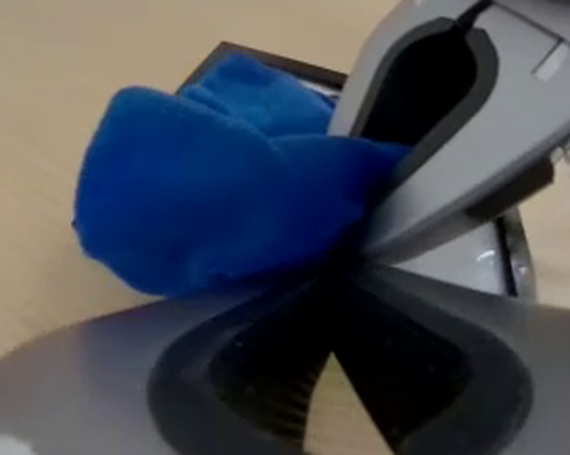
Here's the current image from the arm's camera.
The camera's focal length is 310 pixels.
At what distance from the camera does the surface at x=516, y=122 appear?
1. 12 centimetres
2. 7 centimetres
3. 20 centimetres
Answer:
2
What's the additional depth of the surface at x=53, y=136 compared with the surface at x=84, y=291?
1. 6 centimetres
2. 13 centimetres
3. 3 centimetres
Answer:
3
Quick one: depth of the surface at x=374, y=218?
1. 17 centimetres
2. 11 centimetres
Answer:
2
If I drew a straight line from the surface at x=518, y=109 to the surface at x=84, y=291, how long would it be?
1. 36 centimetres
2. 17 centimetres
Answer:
2
